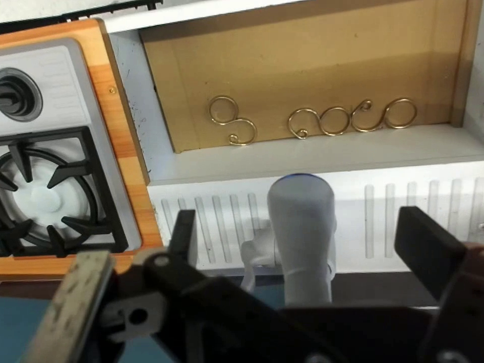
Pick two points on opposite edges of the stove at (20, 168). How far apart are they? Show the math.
Real size ~ 22.5 cm
Edges: (10, 47), (28, 255)
Apparent size = sqrt((28 - 10)**2 + (255 - 47)**2) = 209 px
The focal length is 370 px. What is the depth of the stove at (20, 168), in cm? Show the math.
Depth = focal length * real size / apparent size = 370 * 22.5 / 209 = 39.8 cm
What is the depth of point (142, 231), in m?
0.402
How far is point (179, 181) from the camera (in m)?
0.360
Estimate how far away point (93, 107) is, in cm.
35.6
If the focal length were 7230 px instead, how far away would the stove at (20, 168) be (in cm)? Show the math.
Depth = focal length * real size / apparent size = 7230 * 22.5 / 209 = 778.3 cm
